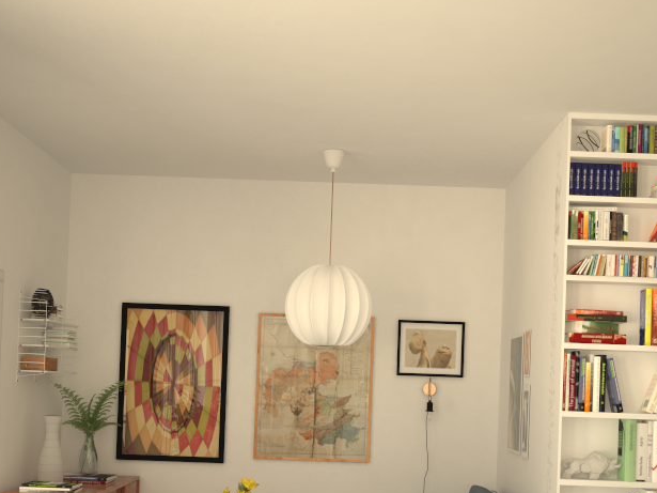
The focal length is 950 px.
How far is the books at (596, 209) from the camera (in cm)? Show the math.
Opposite edges: (570, 209), (618, 209)
True size: about 25.4 cm
Size in the image = 618 - 570 = 48 px
Depth = focal length * true size / size in the image = 950 * 25.4 / 48 = 502.7 cm
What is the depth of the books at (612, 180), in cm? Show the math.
Opposite edges: (613, 164), (612, 195)
True size: about 16.7 cm
Size in the image = sqrt((613 - 612)^2 + (195 - 164)^2) = 31 px
Depth = focal length * true size / size in the image = 950 * 16.7 / 31 = 511.8 cm
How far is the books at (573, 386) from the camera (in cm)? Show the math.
Opposite edges: (575, 354), (572, 411)
True size: about 30.4 cm
Size in the image = sqrt((575 - 572)^2 + (411 - 354)^2) = 57 px
Depth = focal length * true size / size in the image = 950 * 30.4 / 57 = 506.7 cm
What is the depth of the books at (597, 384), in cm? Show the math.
Opposite edges: (598, 355), (596, 412)
True size: about 30.4 cm
Size in the image = sqrt((598 - 596)^2 + (412 - 355)^2) = 57 px
Depth = focal length * true size / size in the image = 950 * 30.4 / 57 = 506.7 cm
